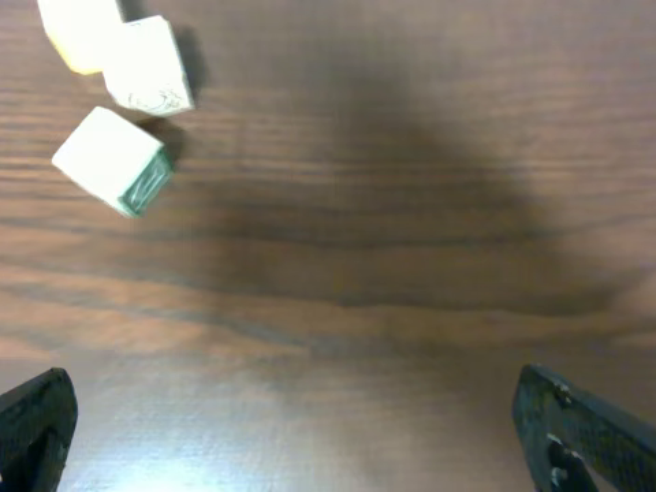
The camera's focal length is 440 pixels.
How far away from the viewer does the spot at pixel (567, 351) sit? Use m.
0.211
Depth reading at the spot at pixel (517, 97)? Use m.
0.239
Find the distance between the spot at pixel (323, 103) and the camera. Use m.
0.221
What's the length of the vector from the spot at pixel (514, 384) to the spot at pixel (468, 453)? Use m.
0.036
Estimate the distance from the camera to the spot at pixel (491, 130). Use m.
0.232
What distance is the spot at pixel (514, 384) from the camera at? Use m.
0.203
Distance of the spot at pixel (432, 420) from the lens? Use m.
0.194
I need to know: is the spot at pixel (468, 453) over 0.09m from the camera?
yes
